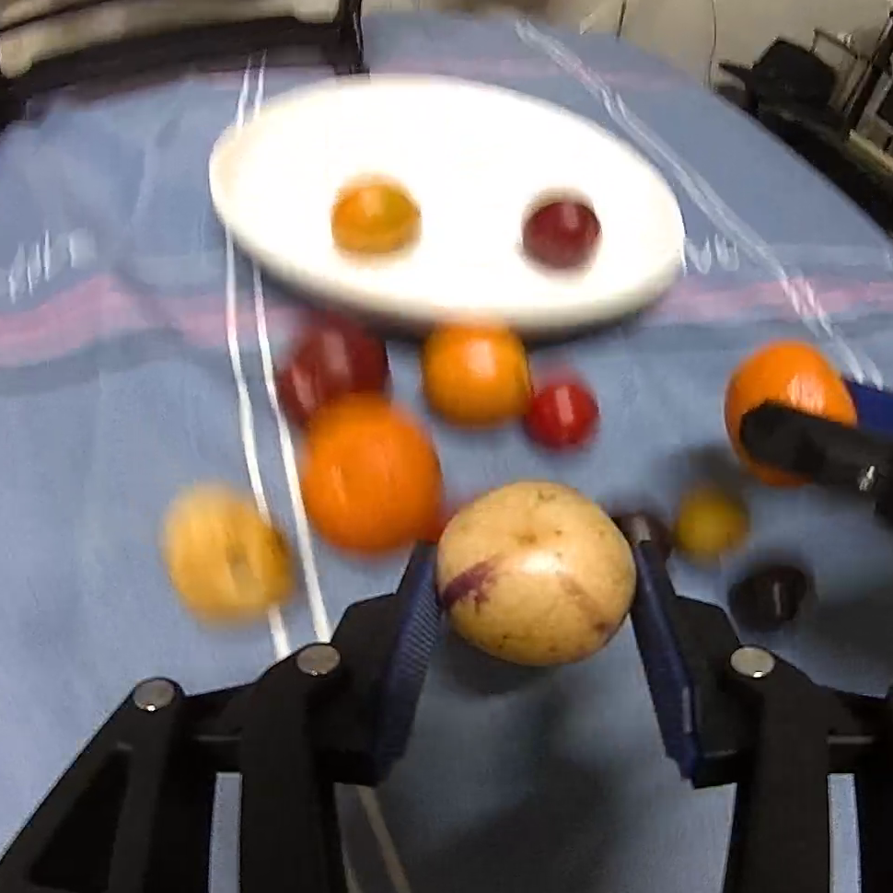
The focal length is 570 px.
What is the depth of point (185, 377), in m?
0.185
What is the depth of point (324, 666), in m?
0.071
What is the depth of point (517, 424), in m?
0.220
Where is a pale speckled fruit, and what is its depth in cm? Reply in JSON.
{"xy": [535, 571], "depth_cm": 10.1}
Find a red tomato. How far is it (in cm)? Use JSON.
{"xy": [561, 417], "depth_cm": 20.4}
